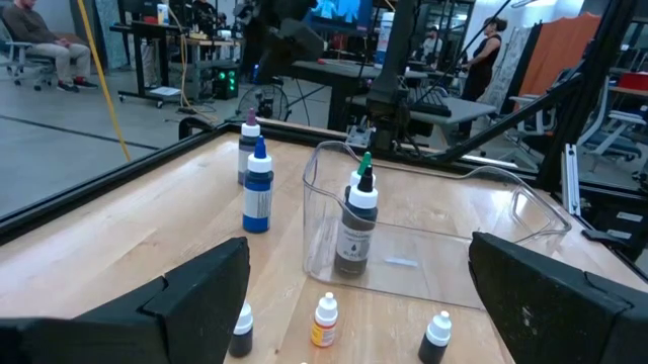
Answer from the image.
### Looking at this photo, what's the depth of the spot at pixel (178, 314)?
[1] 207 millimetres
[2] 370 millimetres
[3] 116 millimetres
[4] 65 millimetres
4

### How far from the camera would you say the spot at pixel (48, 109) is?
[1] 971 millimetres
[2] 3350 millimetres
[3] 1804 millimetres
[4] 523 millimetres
2

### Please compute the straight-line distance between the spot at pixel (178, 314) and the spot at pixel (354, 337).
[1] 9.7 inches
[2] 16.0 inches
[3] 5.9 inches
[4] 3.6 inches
1

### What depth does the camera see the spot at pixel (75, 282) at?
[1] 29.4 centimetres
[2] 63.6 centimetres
1

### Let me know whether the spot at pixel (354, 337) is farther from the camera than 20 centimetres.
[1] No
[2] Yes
2

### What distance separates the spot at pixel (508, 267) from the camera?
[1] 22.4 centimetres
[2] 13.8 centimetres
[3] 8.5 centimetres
3

